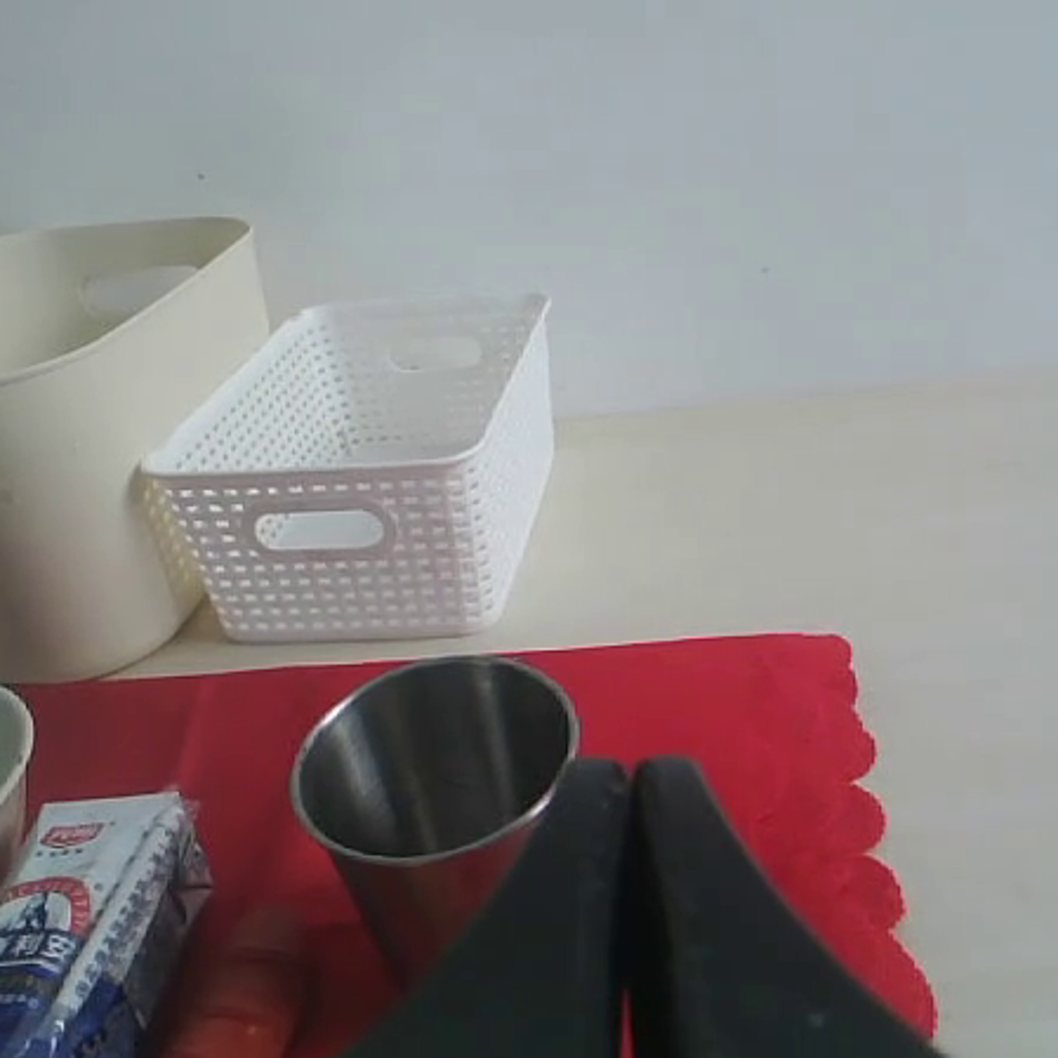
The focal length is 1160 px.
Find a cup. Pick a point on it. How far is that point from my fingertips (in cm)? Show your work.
Where the fingertips would meet: pixel (636, 846), depth ~ 12.0 cm
Cup: pixel (437, 790), depth ~ 36.0 cm
Forward = object depth - fingertip depth = 36.0 - 12.0 = 24.0 cm
Right of the fingertips ~ -5.9 cm
Down from the fingertips ~ 5.0 cm
Straight-line distance = sqrt(forward**2 + right**2 + down**2) = sqrt(24.0**2 + (-5.9)**2 + 5.0**2) = 25.2 cm
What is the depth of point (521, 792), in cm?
35.9
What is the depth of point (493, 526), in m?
0.501
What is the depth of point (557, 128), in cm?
62.0
